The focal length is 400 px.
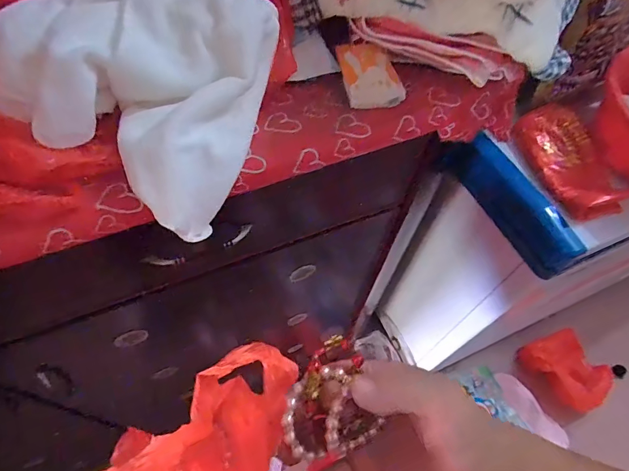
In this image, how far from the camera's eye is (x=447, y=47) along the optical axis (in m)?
0.389

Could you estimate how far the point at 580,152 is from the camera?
638 mm

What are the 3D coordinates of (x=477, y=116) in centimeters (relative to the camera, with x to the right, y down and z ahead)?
(17.8, -13.0, 43.9)

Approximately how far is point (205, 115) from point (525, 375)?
129.9cm

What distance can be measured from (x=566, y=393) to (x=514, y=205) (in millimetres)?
887

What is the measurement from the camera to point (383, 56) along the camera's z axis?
40.3cm

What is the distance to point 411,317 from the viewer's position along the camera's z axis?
1.063m

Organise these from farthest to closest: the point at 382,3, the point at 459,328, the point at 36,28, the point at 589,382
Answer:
1. the point at 589,382
2. the point at 459,328
3. the point at 382,3
4. the point at 36,28

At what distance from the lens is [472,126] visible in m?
0.446

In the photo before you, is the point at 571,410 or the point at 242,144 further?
the point at 571,410

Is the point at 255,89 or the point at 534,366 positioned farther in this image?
the point at 534,366

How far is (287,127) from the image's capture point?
1.235 ft

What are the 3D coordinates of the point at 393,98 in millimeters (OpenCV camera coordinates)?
(77, -134, 392)

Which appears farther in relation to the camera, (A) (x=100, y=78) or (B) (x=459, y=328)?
(B) (x=459, y=328)

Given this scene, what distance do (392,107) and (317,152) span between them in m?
0.092

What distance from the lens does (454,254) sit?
79.8 cm

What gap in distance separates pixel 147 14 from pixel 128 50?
37 mm

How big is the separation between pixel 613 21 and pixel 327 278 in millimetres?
912

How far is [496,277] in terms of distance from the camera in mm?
727

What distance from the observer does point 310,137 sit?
0.375 m

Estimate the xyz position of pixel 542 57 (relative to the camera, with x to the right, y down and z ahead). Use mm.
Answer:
(217, -170, 383)

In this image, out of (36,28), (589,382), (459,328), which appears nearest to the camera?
(36,28)

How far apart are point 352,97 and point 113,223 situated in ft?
0.799
